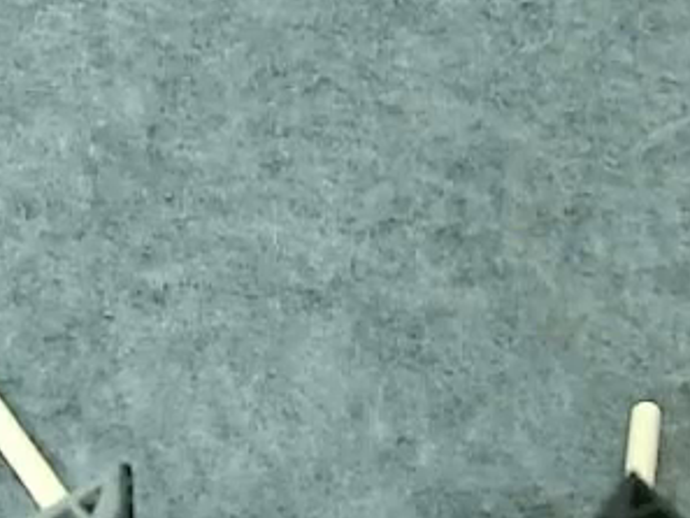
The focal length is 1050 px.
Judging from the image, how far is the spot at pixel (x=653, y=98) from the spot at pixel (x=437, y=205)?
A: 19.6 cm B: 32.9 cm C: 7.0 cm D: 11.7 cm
C
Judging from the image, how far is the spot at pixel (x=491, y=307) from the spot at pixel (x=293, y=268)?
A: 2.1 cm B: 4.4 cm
B
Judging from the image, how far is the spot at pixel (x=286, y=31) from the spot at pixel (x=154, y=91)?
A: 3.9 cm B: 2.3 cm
A
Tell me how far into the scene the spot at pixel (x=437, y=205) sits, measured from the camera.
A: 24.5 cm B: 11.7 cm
A
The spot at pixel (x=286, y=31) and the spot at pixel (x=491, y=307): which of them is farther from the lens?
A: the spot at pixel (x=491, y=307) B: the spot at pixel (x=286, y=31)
B
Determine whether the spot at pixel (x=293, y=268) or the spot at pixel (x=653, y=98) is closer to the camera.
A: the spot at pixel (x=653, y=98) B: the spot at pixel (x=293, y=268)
B
